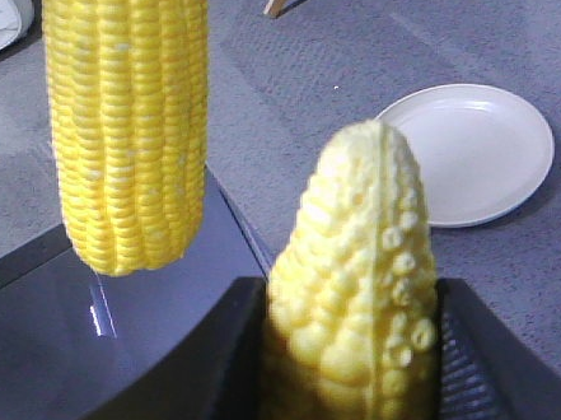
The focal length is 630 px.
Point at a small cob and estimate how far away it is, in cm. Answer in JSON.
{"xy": [350, 358], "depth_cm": 10.7}
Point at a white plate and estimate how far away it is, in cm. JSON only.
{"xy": [481, 143], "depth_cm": 67.1}
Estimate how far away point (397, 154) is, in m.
0.112
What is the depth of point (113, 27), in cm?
17.3
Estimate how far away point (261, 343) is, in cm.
9.0
